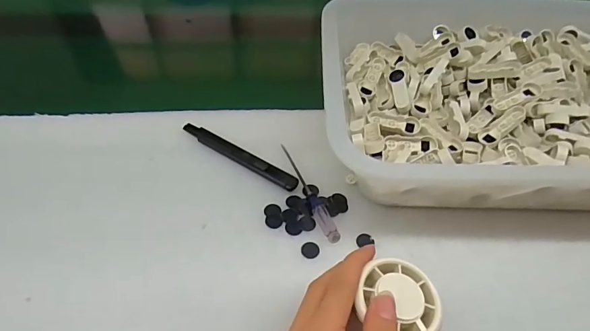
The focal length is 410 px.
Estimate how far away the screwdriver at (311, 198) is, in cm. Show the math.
Opposite edges: (282, 145), (334, 243)
Physical span across the view ≈ 10.2 cm
Span in pixels = sqrt((334 - 282)^2 + (243 - 145)^2) = 111 px
Distance from the camera = focal length * physical span / span in pixels = 410 * 10.2 / 111 = 37.7 cm
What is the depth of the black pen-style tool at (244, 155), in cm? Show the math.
Opposite edges: (183, 126), (296, 186)
Physical span across the view ≈ 12.6 cm
Span in pixels = sqrt((296 - 183)^2 + (186 - 126)^2) = 128 px
Distance from the camera = focal length * physical span / span in pixels = 410 * 12.6 / 128 = 40.4 cm
